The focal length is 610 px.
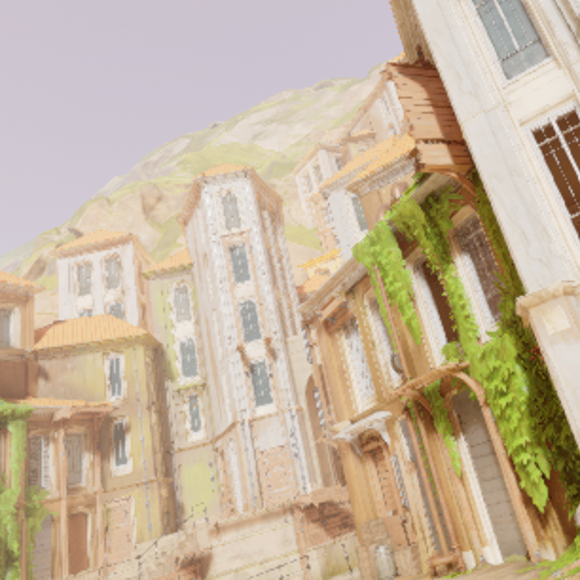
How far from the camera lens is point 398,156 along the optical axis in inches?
876

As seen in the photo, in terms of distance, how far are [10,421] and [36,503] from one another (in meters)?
4.17

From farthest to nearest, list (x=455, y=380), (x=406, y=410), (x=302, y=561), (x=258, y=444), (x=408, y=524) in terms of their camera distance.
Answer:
(x=258, y=444)
(x=302, y=561)
(x=408, y=524)
(x=406, y=410)
(x=455, y=380)

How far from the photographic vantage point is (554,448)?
42.2 ft

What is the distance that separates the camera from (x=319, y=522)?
34.5 meters

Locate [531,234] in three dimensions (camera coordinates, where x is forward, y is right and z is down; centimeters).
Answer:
(1088, 452, -105)

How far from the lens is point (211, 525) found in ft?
111

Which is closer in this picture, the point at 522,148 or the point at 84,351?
the point at 522,148

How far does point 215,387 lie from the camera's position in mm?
41839

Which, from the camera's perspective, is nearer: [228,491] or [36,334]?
[228,491]

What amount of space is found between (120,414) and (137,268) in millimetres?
17060

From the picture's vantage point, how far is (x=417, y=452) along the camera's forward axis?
1707 centimetres

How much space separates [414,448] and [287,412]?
2042cm

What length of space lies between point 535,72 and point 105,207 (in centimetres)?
6171

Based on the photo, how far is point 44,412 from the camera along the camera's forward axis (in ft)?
118

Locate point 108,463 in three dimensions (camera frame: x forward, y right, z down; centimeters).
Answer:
(3826, -989, 925)

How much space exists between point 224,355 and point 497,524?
24950mm

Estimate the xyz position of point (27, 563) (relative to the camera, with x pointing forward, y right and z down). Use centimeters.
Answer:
(3318, -1197, 1227)

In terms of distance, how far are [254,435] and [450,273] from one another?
23597 millimetres

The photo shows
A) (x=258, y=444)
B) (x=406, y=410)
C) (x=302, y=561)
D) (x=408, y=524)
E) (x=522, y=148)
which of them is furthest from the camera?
(x=258, y=444)

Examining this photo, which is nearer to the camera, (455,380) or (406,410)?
(455,380)

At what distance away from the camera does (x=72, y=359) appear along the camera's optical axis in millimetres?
39659

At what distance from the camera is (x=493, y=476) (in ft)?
51.4
